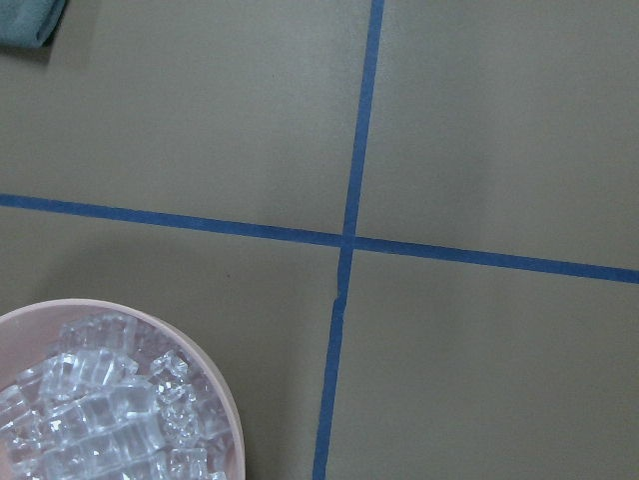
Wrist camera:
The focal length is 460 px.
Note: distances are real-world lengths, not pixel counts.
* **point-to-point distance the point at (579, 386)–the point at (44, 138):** 18.3in
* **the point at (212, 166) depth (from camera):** 14.6in
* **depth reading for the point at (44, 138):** 14.9in
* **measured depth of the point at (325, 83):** 14.7in
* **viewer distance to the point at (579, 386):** 13.6in
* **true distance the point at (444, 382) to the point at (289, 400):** 4.7in
